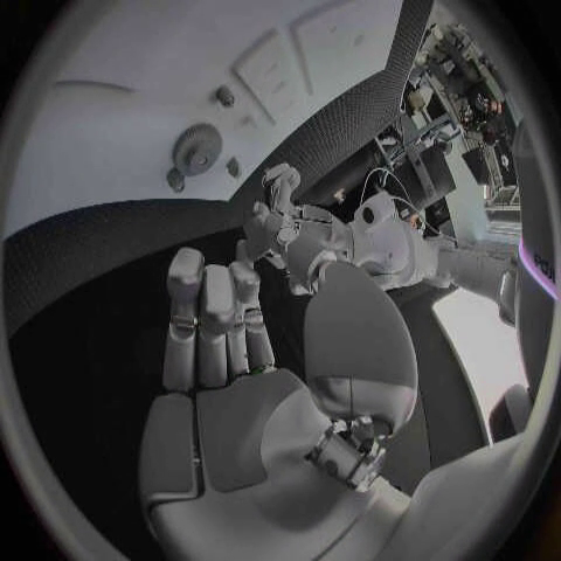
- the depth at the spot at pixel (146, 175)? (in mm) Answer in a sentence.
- Along the camera's viewing axis, the spot at pixel (146, 175) is 129mm out.
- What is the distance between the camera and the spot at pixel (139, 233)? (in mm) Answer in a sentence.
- Looking through the camera, the spot at pixel (139, 233) is about 200mm away.
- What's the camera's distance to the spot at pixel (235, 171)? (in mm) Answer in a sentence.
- The spot at pixel (235, 171) lies at roughly 212mm from the camera.
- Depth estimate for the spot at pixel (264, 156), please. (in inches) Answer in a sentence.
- From where the picture was taken, the spot at pixel (264, 156) is about 10.3in away.
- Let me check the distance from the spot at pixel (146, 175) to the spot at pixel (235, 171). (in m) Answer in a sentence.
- A string stretched from the spot at pixel (146, 175) to the spot at pixel (235, 171) would measure 0.126m.
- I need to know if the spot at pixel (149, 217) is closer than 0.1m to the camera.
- No
